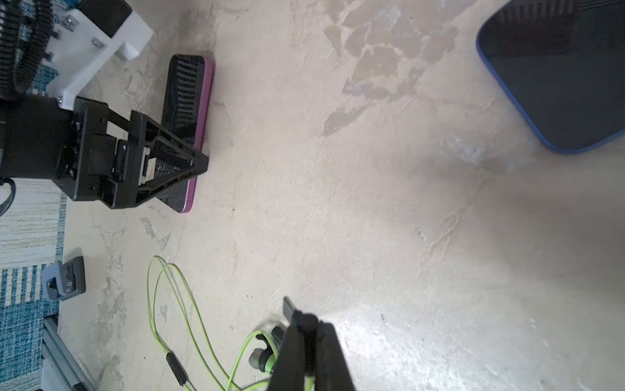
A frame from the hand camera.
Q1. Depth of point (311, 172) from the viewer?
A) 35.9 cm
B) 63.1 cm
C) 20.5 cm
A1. C

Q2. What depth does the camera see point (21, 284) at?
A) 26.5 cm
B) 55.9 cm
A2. B

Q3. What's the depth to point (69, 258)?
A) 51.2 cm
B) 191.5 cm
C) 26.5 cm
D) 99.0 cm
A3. A

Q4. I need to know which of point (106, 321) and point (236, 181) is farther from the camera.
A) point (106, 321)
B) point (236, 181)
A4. A

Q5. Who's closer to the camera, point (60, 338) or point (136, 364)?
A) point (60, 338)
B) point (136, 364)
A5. B

